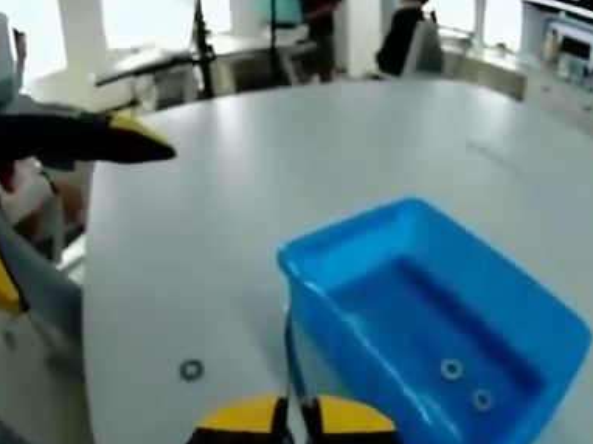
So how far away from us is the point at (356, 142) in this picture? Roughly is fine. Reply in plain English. In this image, the depth of the point at (356, 142) is roughly 48 cm.
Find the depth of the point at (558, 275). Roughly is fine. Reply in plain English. In this image, the depth of the point at (558, 275) is roughly 24 cm.
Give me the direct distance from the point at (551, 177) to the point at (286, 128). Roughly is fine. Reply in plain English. Going straight from the point at (551, 177) to the point at (286, 128) covers 45 cm.
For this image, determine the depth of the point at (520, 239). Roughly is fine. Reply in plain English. Seen from the camera, the point at (520, 239) lies at a depth of 29 cm.
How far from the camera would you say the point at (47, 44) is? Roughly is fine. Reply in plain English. Looking through the camera, the point at (47, 44) is about 269 cm away.
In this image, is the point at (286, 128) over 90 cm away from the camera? no
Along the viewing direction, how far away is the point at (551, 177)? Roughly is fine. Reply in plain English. From the viewpoint of this photo, the point at (551, 177) is 41 cm away.
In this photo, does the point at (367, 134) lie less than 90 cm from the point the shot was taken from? yes
